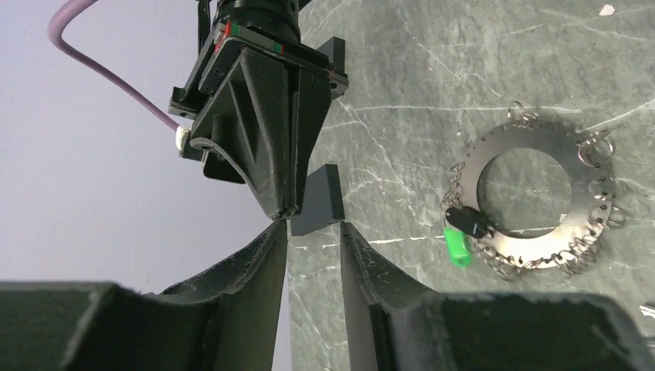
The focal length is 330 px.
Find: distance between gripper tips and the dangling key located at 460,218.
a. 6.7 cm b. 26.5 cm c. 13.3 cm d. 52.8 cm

b

